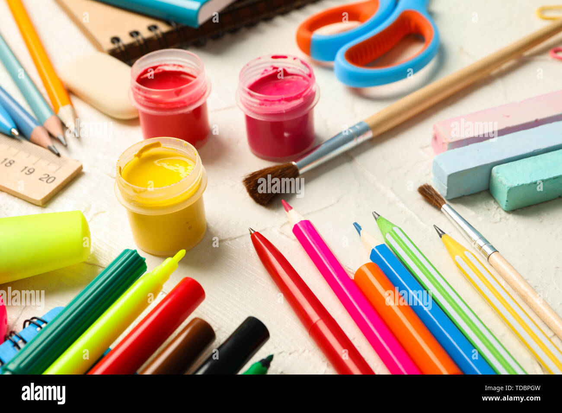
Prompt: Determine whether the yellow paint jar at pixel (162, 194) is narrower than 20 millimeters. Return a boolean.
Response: false

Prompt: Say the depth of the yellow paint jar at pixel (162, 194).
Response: about 329 millimeters

